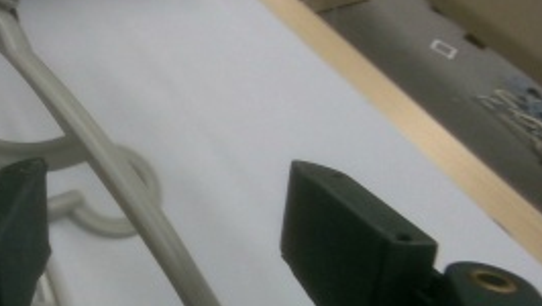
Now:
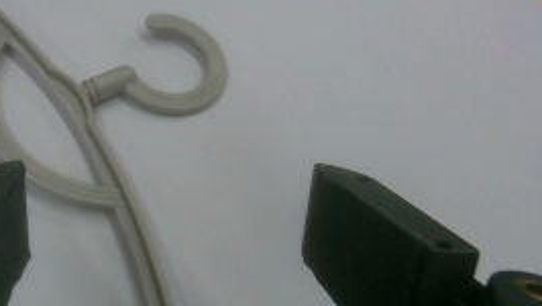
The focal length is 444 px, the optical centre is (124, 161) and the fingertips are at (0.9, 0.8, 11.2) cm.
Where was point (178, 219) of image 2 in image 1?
out of view
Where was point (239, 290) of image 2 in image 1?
out of view
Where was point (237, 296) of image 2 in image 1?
out of view
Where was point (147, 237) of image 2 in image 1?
out of view
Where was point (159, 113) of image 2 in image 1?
[100, 234]
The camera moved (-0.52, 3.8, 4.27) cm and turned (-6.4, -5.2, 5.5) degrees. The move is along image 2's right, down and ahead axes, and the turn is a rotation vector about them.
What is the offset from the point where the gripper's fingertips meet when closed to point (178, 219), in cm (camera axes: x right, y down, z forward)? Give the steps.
Match in image 1: out of view, so can't triangulate
Depth ≈ 19.8 cm
Right of the camera = (x - centre x) × depth / focal length = (178 - 124) × 19.8 / 444 = 2.4 cm
Down from the camera = (y - centre y) × depth / focal length = (219 - 161) × 19.8 / 444 = 2.6 cm
From the fingertips = (right, down, depth) - fingertips = (2.4, 2.6, 19.8) - (0.9, 0.8, 11.2) = (1.5, 1.8, 8.6) cm
Between the fingers? no
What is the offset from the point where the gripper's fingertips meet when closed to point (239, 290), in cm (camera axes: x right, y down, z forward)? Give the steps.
Match in image 1: out of view, so can't triangulate
Depth ≈ 18.4 cm
Right of the camera = (x - centre x) × depth / focal length = (239 - 124) × 18.4 / 444 = 4.8 cm
Down from the camera = (y - centre y) × depth / focal length = (290 - 161) × 18.4 / 444 = 5.3 cm
From the fingertips = (right, down, depth) - fingertips = (4.8, 5.3, 18.4) - (0.9, 0.8, 11.2) = (3.9, 4.5, 7.2) cm
Between the fingers? no
